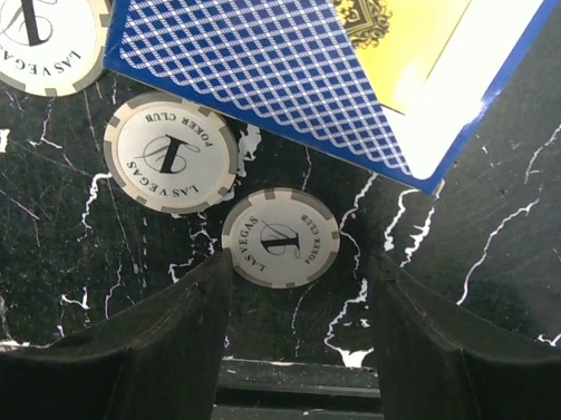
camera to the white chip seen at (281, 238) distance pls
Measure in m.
The camera is 0.15 metres from the white chip seen at (281, 238).
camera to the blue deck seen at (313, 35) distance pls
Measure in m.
The camera is 0.10 metres from the blue deck seen at (313, 35).
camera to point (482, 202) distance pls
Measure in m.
The camera is 0.14 metres from point (482, 202).
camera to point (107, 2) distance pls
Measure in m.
The camera is 0.11 metres from point (107, 2).
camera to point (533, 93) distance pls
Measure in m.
The camera is 0.12 metres from point (533, 93).
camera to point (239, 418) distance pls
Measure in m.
The camera is 0.21 metres from point (239, 418).
